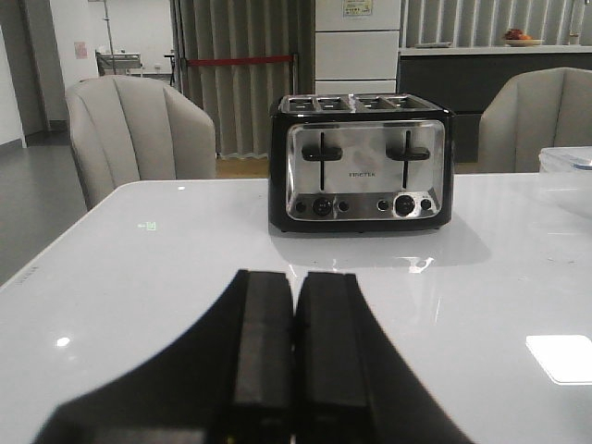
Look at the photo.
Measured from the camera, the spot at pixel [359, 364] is 8.0 centimeters away.
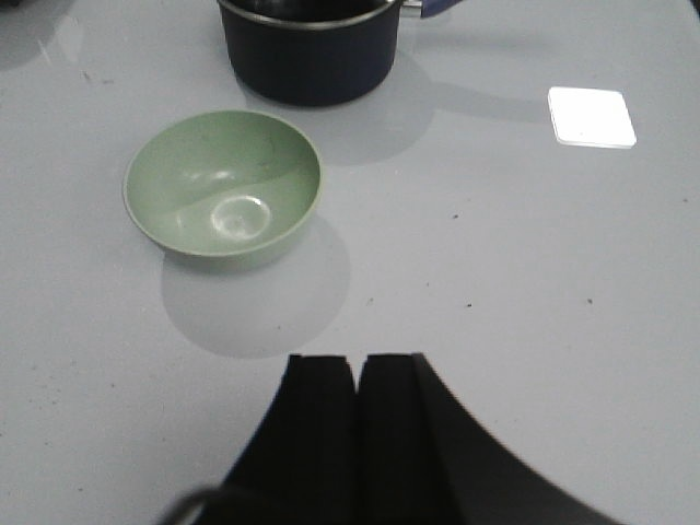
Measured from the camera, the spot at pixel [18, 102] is 48.2 centimeters away.
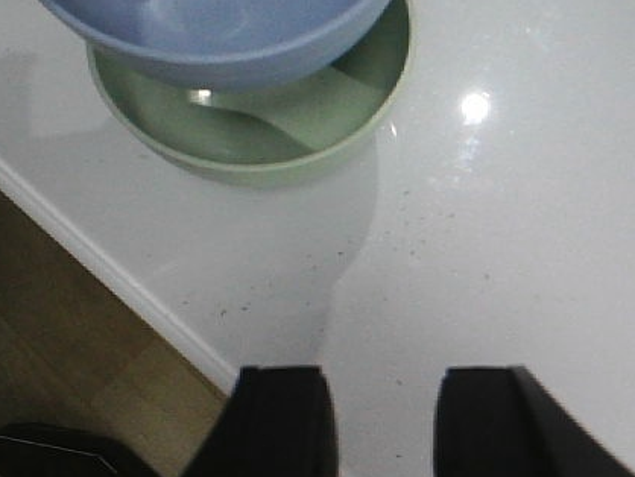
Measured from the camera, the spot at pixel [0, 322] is 107.6 centimeters away.
